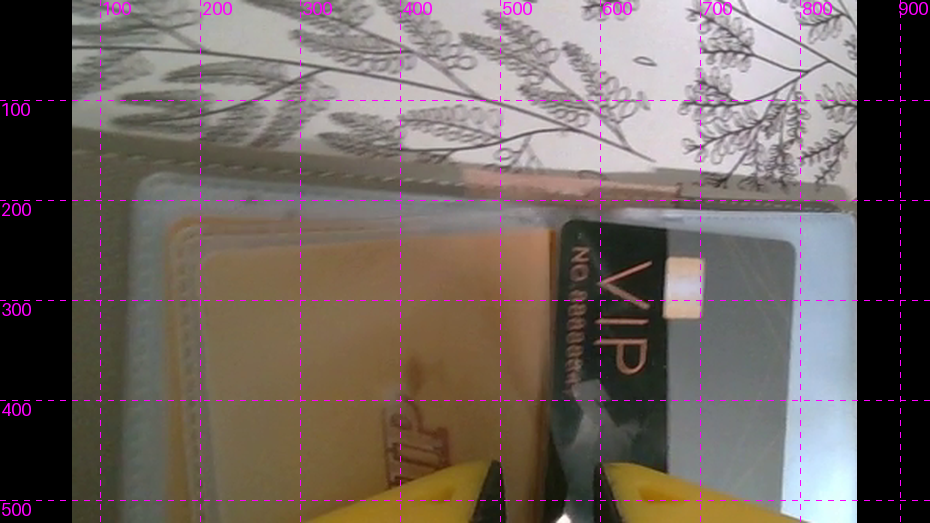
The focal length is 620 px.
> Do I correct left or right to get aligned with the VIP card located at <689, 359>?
right
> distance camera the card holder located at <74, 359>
3.0 inches
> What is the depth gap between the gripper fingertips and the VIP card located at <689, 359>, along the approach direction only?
0.9 inches
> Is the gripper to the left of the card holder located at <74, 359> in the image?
no
